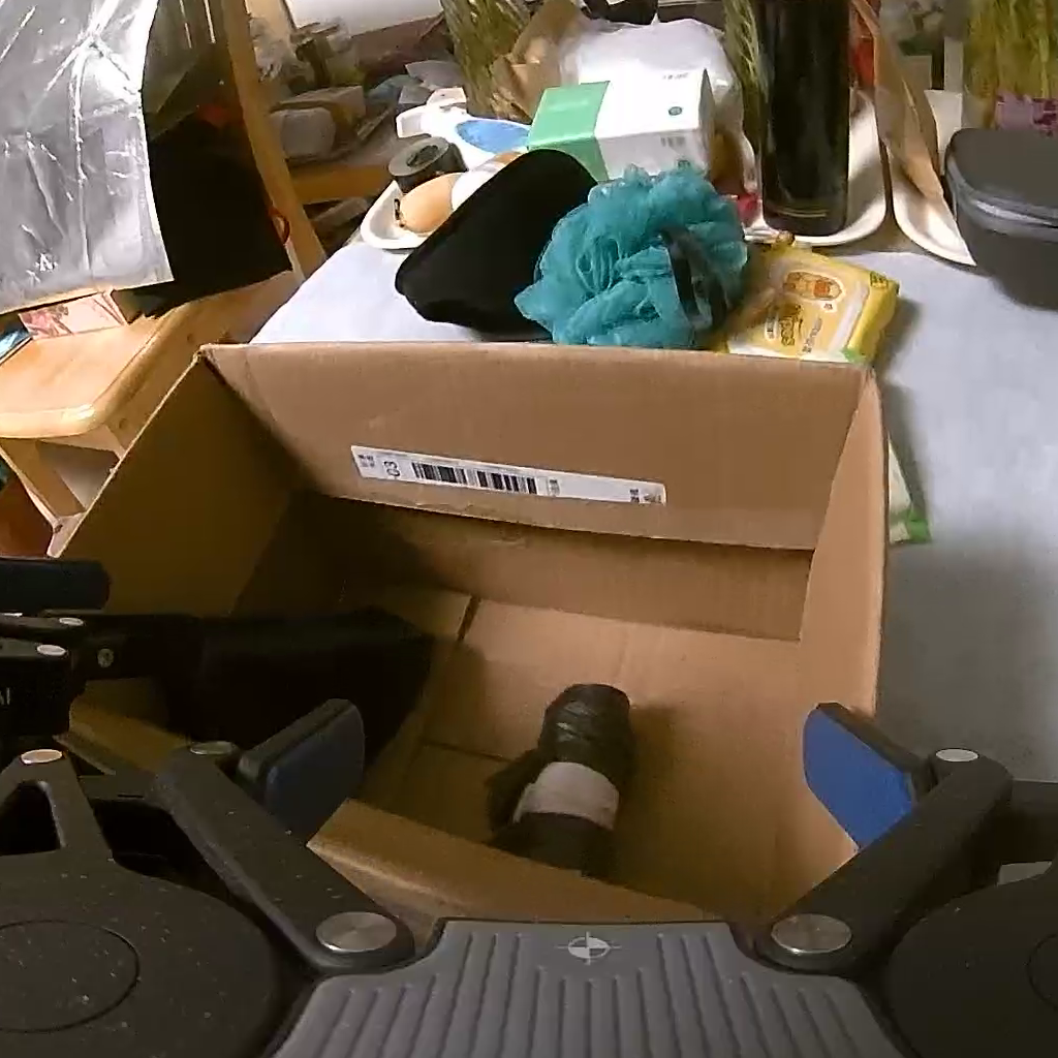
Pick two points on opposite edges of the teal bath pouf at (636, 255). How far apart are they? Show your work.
True size ≈ 10.9 cm
Opposite edges: (543, 252), (748, 259)
Size in the image = sqrt((748 - 543)^2 + (259 - 252)^2) = 205 px
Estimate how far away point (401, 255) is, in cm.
59.1
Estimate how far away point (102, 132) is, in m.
0.57
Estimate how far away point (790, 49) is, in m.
0.41
